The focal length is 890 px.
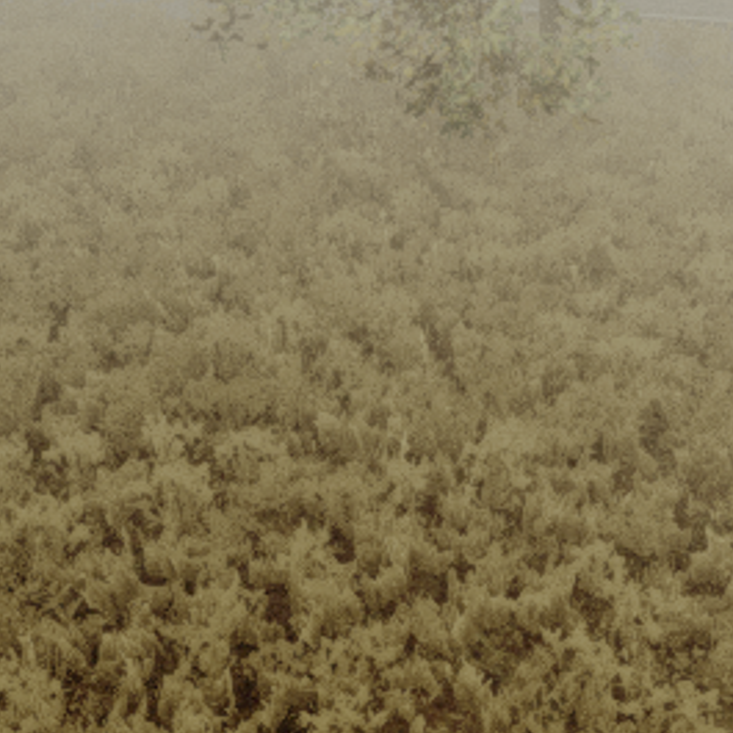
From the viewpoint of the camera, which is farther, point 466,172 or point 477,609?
point 466,172

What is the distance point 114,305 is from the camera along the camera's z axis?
9.21 metres

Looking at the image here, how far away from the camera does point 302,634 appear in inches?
224

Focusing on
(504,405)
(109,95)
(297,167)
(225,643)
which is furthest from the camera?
(109,95)

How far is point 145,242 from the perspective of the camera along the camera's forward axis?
10.1 metres

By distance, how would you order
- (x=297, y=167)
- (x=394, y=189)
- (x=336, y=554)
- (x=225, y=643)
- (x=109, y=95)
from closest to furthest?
(x=225, y=643) → (x=336, y=554) → (x=394, y=189) → (x=297, y=167) → (x=109, y=95)

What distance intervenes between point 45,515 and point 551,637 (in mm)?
3507

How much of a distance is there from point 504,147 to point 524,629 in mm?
7238

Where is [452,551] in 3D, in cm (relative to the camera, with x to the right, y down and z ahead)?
(61, 128, 624)

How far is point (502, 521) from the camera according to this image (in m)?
6.71

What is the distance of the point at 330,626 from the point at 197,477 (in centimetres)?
151

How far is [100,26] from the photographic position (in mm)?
19017

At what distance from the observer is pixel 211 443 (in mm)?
7388

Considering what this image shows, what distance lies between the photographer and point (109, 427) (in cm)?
737

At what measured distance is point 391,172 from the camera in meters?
11.2

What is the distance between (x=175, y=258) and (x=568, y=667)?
637 centimetres

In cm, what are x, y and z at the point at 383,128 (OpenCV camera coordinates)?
(26, -338, 1234)

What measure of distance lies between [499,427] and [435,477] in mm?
687

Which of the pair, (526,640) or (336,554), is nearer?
(526,640)

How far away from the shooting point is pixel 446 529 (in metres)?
6.59

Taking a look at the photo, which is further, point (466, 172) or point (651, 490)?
point (466, 172)

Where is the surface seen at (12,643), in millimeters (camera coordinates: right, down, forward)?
(-2253, 1758, 5905)

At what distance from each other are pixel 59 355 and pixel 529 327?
454 centimetres
